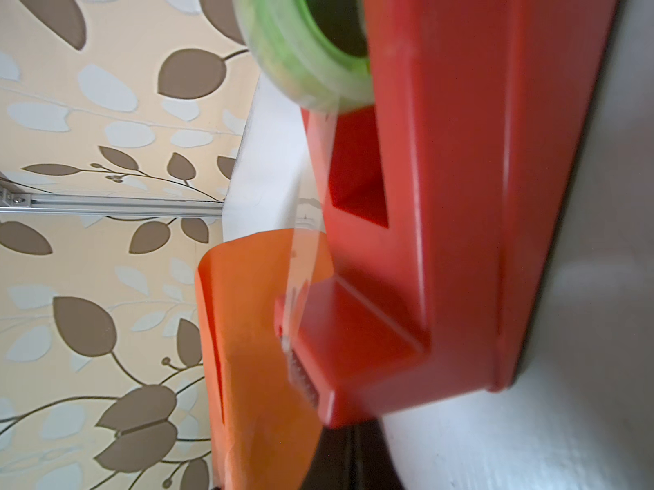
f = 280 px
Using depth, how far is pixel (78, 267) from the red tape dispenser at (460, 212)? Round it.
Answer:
86 cm
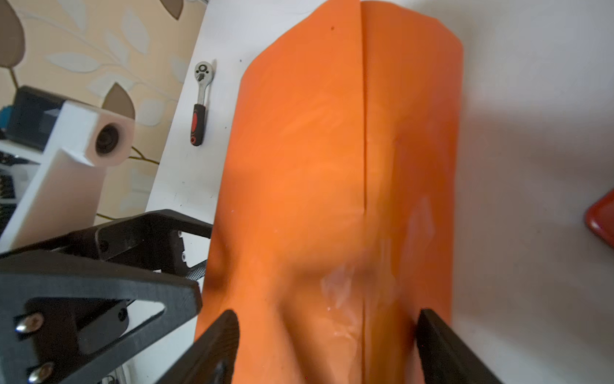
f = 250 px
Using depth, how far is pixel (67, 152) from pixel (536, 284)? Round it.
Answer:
26 cm
